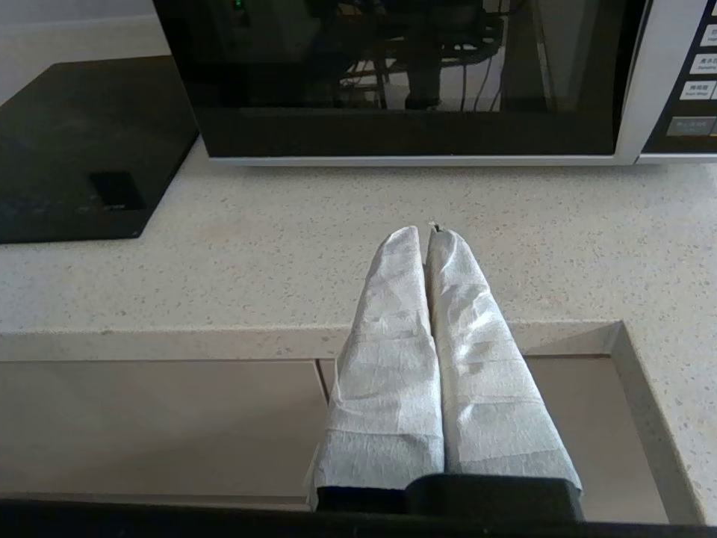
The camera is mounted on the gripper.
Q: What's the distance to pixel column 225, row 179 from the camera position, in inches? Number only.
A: 19.8
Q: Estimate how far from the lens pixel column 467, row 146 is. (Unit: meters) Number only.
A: 0.446
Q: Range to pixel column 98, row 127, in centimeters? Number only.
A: 60.3
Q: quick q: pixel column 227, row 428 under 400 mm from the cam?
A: No
